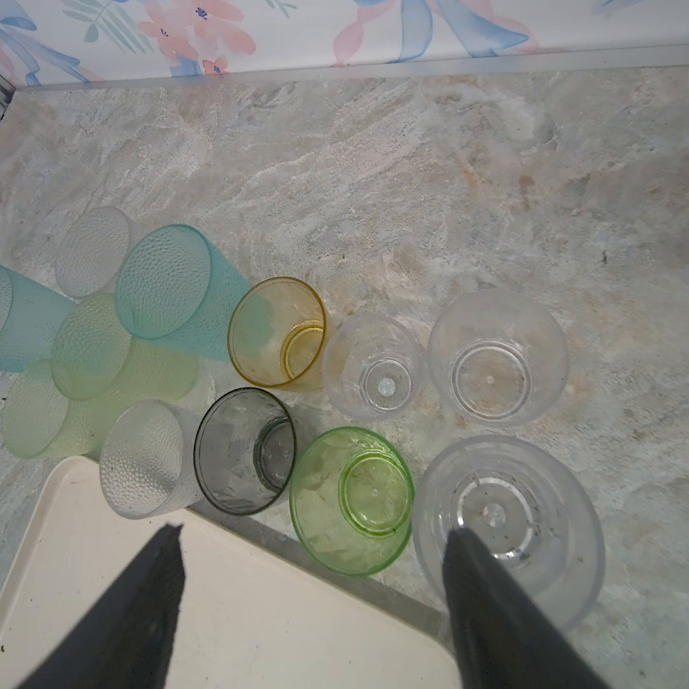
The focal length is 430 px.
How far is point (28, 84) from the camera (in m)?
0.69
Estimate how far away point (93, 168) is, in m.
0.54
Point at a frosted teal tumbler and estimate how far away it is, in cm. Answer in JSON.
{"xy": [182, 287], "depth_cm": 29.0}
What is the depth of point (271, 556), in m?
0.31
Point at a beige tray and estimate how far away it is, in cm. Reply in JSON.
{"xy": [271, 629], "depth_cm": 30.6}
